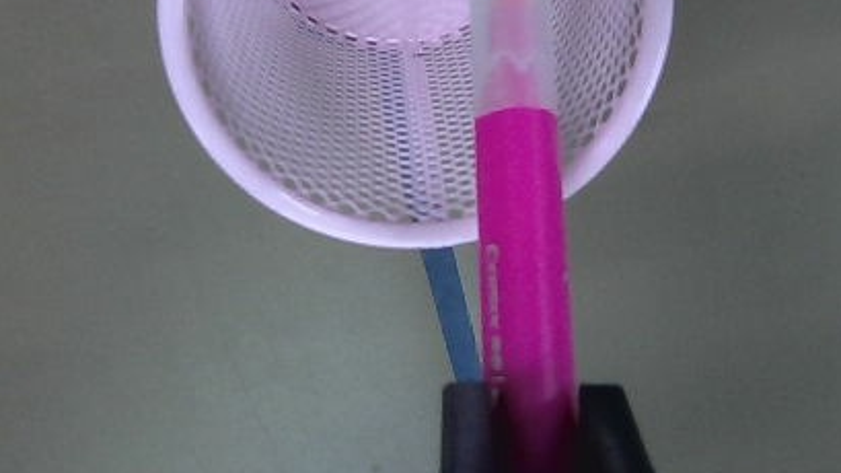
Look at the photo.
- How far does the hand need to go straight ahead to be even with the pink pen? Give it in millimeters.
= 10
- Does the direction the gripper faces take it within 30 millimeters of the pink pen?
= No.
